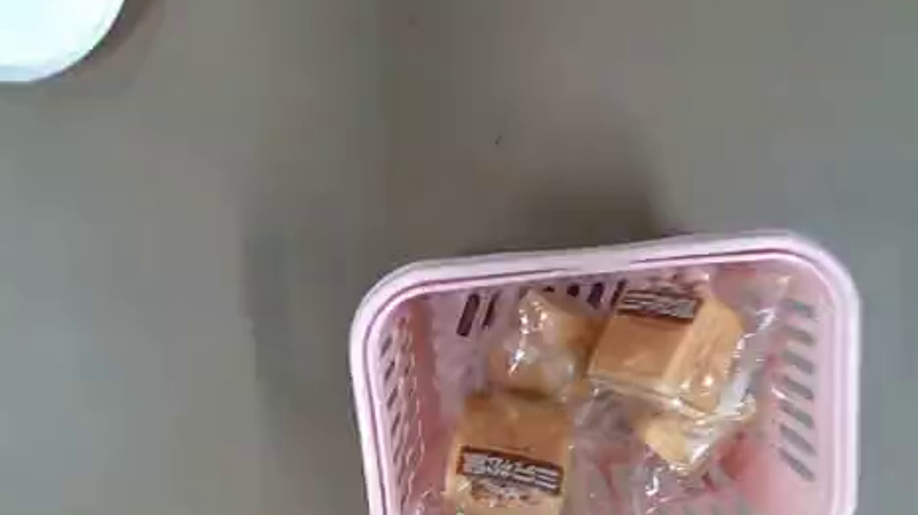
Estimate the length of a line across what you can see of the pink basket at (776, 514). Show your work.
Actual size: about 27.8 cm
Edges: (363, 438), (854, 397)
Apparent size = sqrt((854 - 363)^2 + (438 - 397)^2) = 493 px
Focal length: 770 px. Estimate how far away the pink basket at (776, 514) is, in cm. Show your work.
Distance from the camera = focal length * actual size / apparent size = 770 * 27.8 / 493 = 43.4 cm
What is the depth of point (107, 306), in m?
0.575
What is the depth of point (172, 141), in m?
0.548
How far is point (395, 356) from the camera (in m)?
0.484
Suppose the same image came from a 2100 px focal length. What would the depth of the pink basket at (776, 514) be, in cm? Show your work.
Distance from the camera = focal length * actual size / apparent size = 2100 * 27.8 / 493 = 118.4 cm
